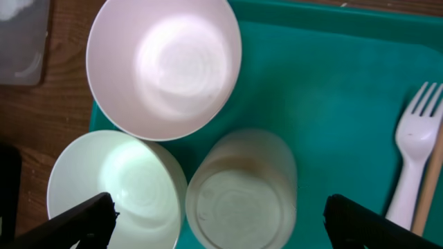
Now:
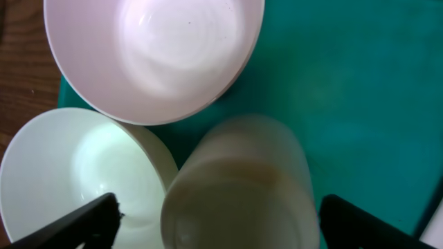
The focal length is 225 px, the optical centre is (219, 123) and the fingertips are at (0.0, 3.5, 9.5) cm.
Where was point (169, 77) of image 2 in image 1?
[176, 103]
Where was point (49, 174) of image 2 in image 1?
[83, 184]
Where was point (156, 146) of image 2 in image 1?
[169, 158]
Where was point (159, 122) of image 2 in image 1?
[171, 138]
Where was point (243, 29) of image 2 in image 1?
[231, 64]
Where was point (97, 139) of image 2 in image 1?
[122, 155]
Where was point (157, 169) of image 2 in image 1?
[171, 176]
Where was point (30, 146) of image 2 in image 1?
[71, 162]
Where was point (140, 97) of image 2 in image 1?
[154, 120]
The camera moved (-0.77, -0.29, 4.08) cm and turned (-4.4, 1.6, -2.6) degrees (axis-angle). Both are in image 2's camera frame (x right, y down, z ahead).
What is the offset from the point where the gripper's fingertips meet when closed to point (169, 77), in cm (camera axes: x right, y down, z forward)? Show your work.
Match in image 1: (176, 103)
Lens distortion: small
Without the rotation = (176, 103) rotated by (4.4, -1.6, 2.6) degrees = (170, 83)
Parallax in y = 83 − 77 = 6 px, too small to triangulate
Depth ≈ 15.5 cm
Right of the camera = (x − centre x) × depth / focal length = (169 − 219) × 15.5 / 225 = -3.4 cm
Down from the camera = (y − centre y) × depth / focal length = (77 − 123) × 15.5 / 225 = -3.2 cm
Offset = (right, down, depth) − fingertips = (-3.4, -3.2, 15.5) − (0.0, 3.5, 9.5) = (-3.4, -6.7, 6.0) cm
Between the fingers? no
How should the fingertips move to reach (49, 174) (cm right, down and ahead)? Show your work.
Match in image 1: (83, 184)
Lens distortion: small
Without the rotation = (83, 184) rotated by (4.4, -1.6, 2.6) degrees = (74, 160)
Parallax in x = 74 − 49 = 25 px
Pixels from centre = 74 − 219 = -145 px
Depth = (focal length × move right − pixels from centre × move ahead) / parallax = (225 × (-0.77) − (-145) × 4.08) / 25 = (-173.25 − (-591.6)) / 25 = 418.35 / 25 = 16.7 cm
Right of the camera ≈ -12.8 cm
Down from the camera ≈ 3.9 cm
Offset = (right, down, depth) − fingertips = (-12.8, 3.9, 16.7) − (0.0, 3.5, 9.5) = (-12.8, 0.4, 7.2) cm
Between the fingers? no
